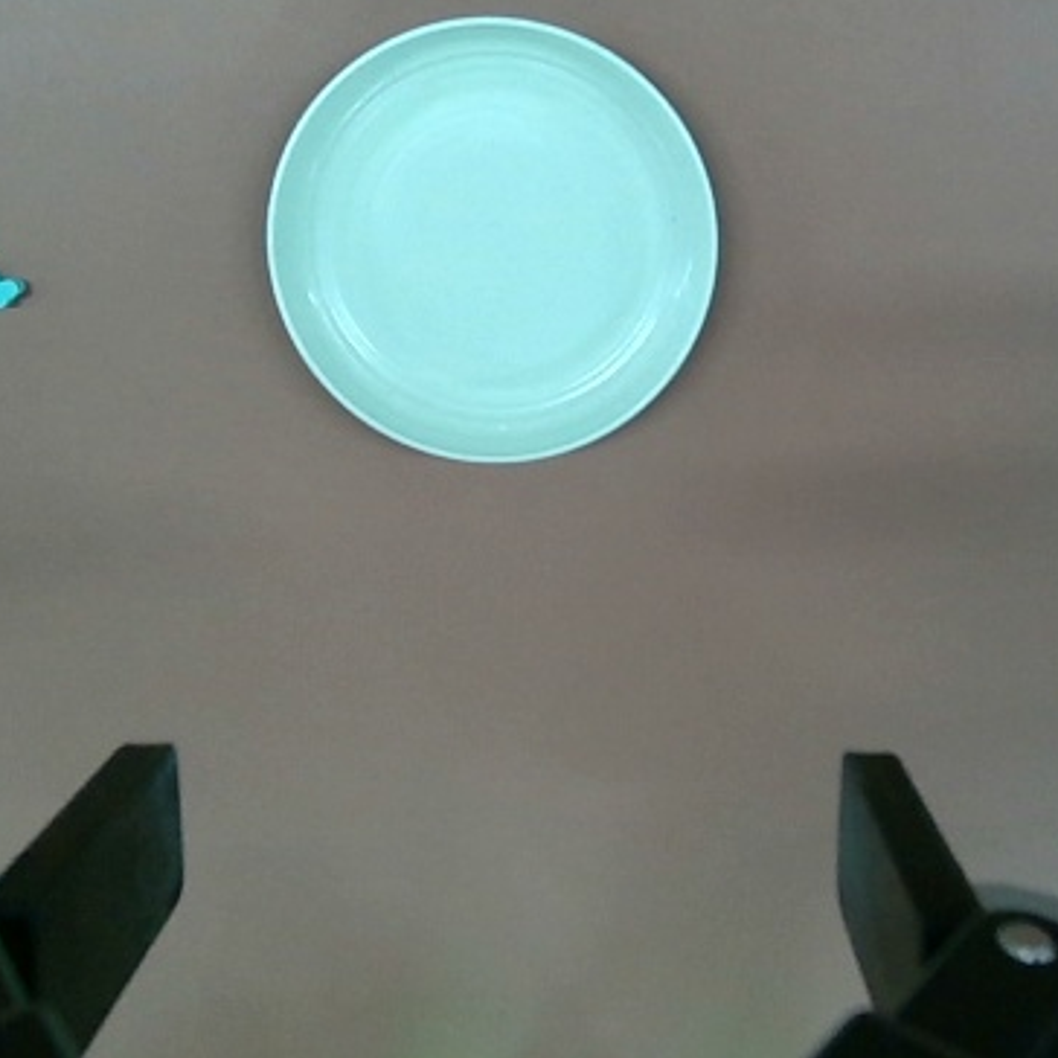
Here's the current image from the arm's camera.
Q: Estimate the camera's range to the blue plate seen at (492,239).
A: 51.5 centimetres
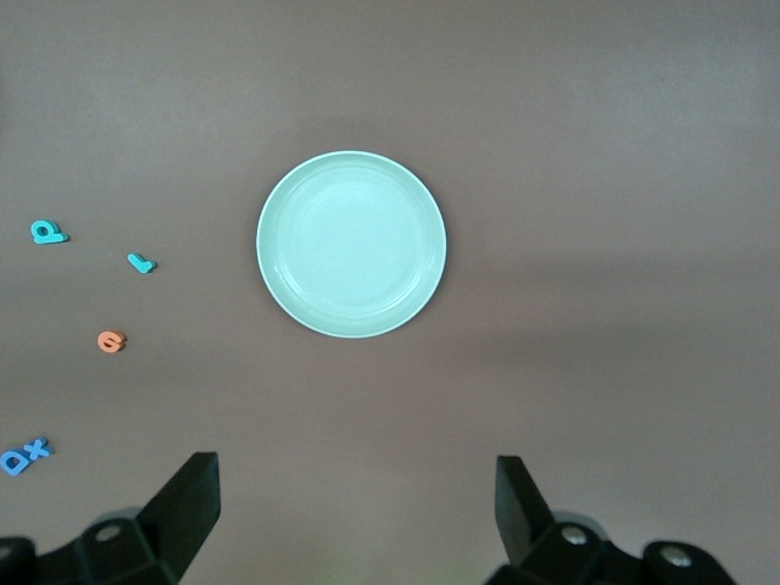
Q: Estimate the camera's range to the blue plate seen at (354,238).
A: 51.1 centimetres
